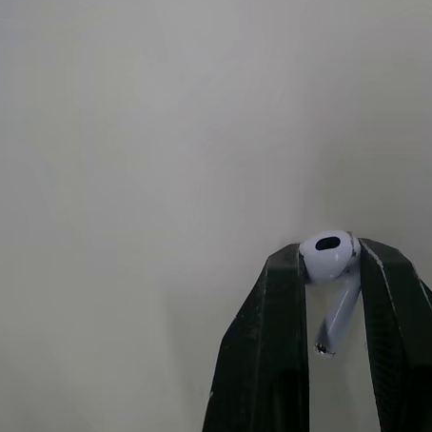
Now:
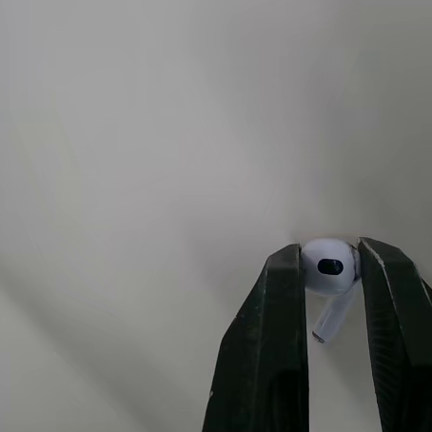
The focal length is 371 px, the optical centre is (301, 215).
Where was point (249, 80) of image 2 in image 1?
[341, 67]
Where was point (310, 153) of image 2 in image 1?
[372, 155]
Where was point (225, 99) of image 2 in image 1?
[312, 76]
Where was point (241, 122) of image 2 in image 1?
[318, 103]
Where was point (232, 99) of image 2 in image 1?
[318, 79]
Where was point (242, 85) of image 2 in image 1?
[332, 69]
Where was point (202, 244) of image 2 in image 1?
[230, 211]
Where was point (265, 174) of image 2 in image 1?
[322, 161]
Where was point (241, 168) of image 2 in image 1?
[300, 147]
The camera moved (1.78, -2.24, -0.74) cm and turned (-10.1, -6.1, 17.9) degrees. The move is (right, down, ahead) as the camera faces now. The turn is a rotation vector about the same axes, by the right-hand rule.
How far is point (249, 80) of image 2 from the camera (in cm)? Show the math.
Same point in image 1: (341, 67)
Lens distortion: small
With the camera's turn undone = (341, 67) rotated by (10.1, 6.1, -17.9) degrees = (323, -29)
Parallax in y = -29 - 80 = -109 px
Pixels from centre = -29 - 215 = -244 px
Depth = (focal length * move down - pixels from centre * move ahead) / parallax = (371 * (-2.24) - (-244) * (-0.74)) / (-109) = (-831.04 - 180.56) / (-109) = -1011.6 / (-109) = 9.3 cm
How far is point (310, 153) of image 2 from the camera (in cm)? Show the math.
Same point in image 1: (372, 155)
Lens distortion: small
With the camera's turn undone = (372, 155) rotated by (10.1, 6.1, -17.9) degrees = (384, 57)
Parallax in y = 57 - 153 = -96 px
Pixels from centre = 57 - 215 = -158 px
Depth = (focal length * move down - pixels from centre * move ahead) / parallax = (371 * (-2.24) - (-158) * (-0.74)) / (-96) = (-831.04 - 116.92) / (-96) = -947.96 / (-96) = 9.9 cm
